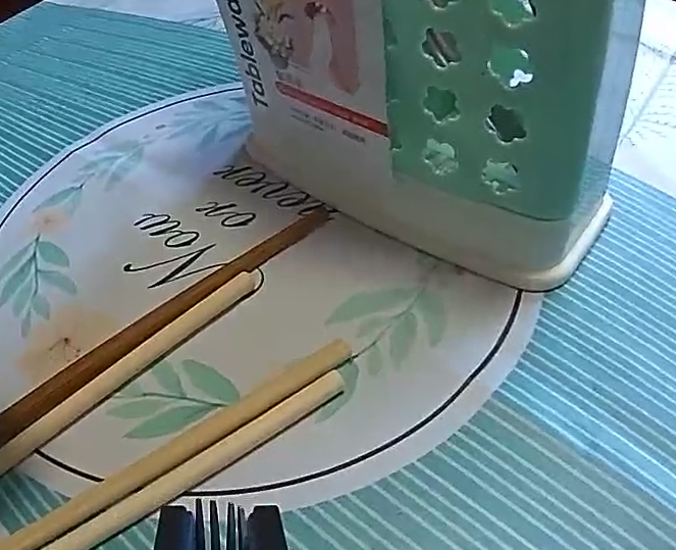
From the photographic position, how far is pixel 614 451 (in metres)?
0.15

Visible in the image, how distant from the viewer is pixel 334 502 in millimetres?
144

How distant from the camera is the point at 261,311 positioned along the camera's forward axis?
19.2 centimetres

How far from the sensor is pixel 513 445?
0.15 metres

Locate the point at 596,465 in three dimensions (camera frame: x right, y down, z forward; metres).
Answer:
(0.067, 0.044, 0.145)

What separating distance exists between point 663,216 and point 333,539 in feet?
0.54

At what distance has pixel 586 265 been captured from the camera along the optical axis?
196mm

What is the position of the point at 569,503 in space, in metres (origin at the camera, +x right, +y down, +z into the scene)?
(0.058, 0.052, 0.139)

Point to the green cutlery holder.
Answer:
(503,11)

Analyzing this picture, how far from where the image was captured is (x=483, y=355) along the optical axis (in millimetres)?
173

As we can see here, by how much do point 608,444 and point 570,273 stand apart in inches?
2.37

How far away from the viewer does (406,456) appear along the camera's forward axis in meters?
0.15

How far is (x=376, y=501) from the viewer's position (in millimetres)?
144
